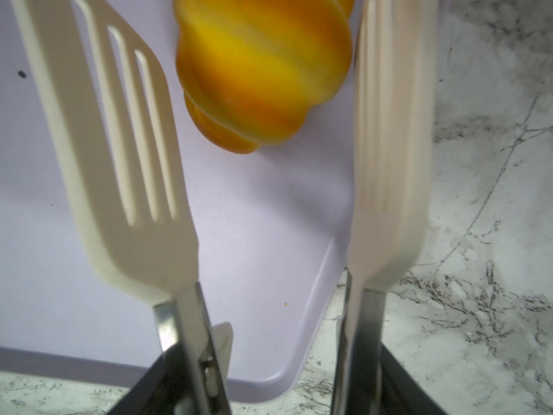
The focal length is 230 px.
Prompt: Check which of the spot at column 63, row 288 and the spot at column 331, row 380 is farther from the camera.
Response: The spot at column 331, row 380 lies farther out.

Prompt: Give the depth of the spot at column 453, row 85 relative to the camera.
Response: About 119 millimeters.

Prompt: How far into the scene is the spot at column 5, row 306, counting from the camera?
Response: That's 162 millimeters.

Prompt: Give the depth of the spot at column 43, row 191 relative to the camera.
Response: Roughly 131 millimeters.

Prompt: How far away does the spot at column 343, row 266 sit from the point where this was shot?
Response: That's 149 millimeters.

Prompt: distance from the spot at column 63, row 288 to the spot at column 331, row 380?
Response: That's roughly 214 millimeters.

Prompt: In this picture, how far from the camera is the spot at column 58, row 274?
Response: Roughly 153 millimeters from the viewpoint.

